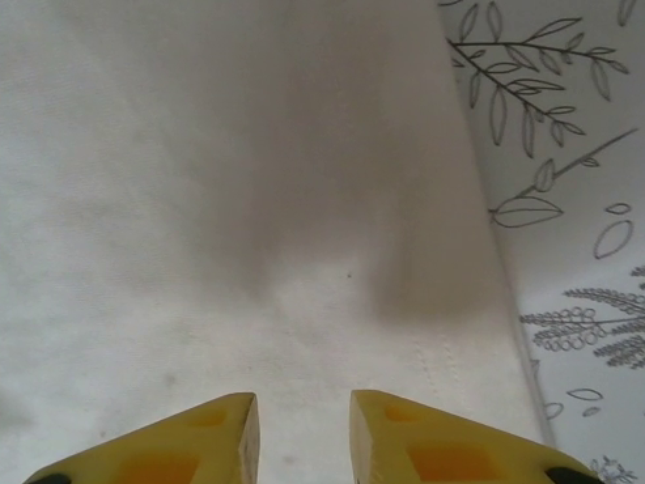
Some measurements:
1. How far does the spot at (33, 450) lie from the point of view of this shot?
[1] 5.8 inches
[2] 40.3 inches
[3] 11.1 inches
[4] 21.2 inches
1
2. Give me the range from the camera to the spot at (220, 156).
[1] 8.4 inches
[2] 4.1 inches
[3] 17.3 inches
2
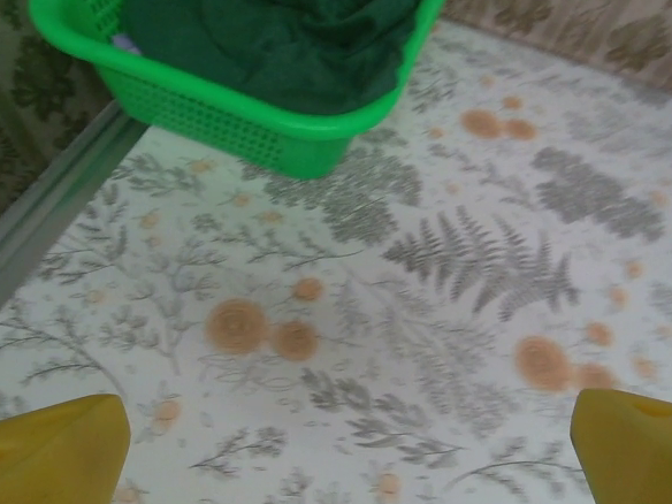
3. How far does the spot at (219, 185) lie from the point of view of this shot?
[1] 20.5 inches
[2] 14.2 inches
2
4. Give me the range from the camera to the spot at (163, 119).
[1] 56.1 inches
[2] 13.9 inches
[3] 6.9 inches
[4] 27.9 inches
2
